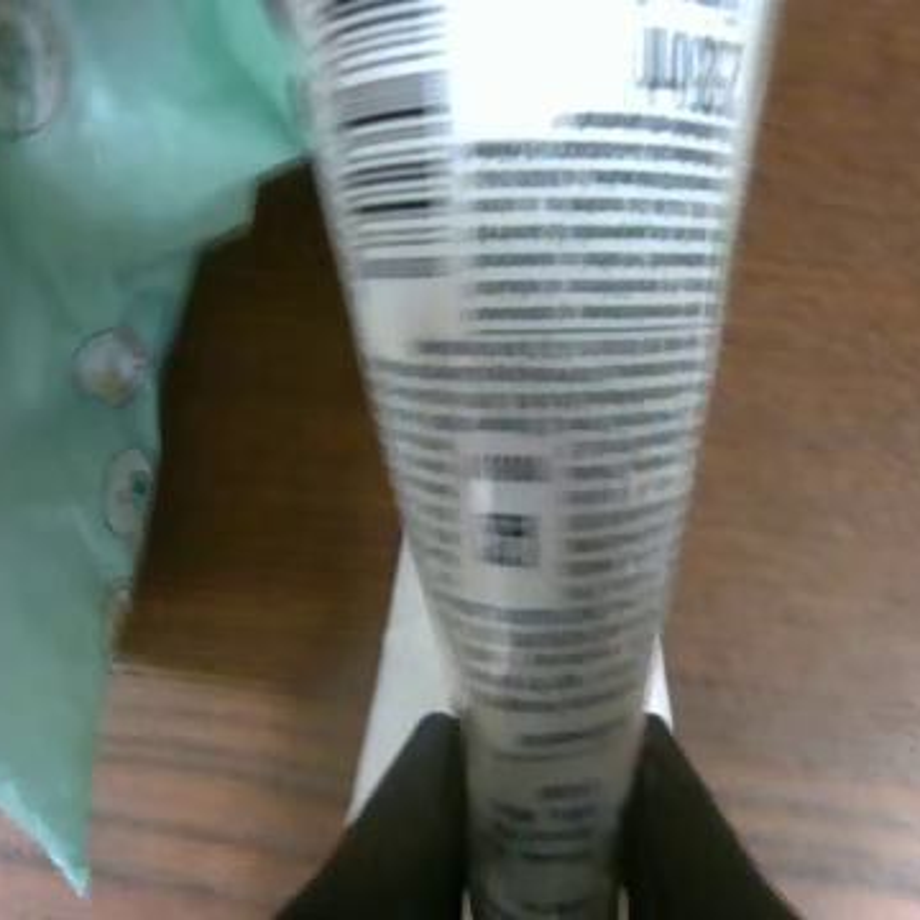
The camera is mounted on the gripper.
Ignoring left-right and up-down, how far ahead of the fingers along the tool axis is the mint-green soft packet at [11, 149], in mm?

8

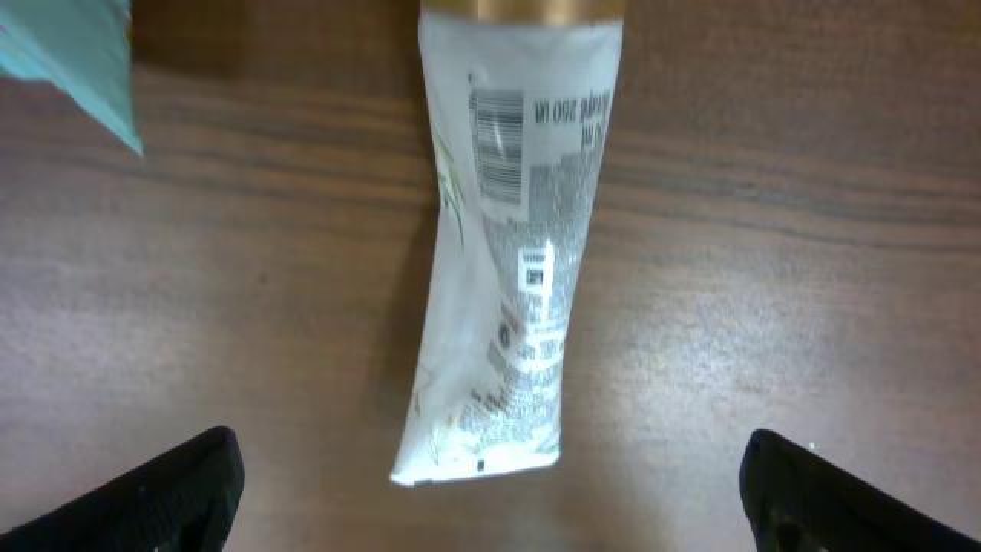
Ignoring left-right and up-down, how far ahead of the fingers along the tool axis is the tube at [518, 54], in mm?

38

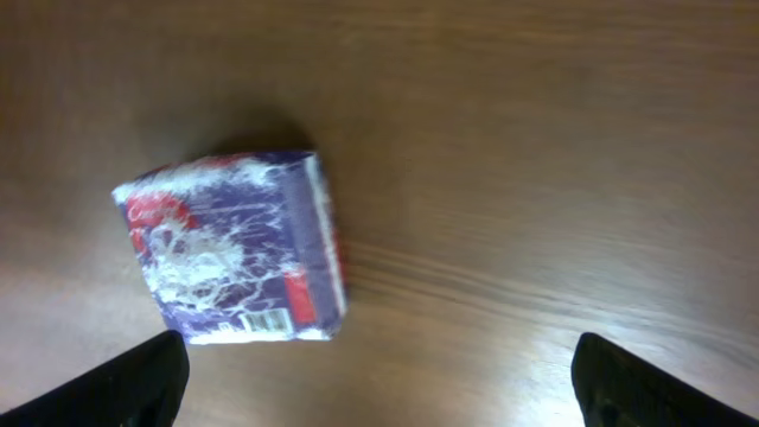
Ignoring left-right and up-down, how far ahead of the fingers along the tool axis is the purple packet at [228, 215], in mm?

132

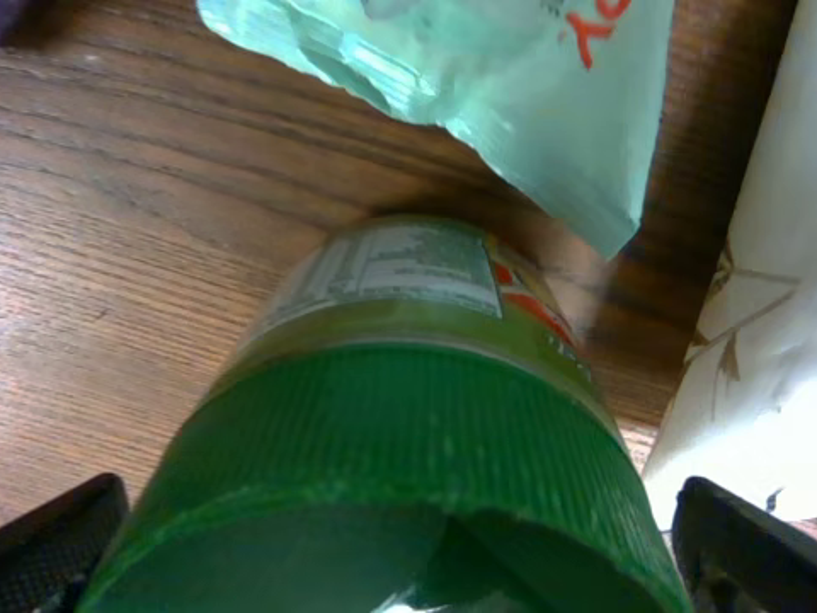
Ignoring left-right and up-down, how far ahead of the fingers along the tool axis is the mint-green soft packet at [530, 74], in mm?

9

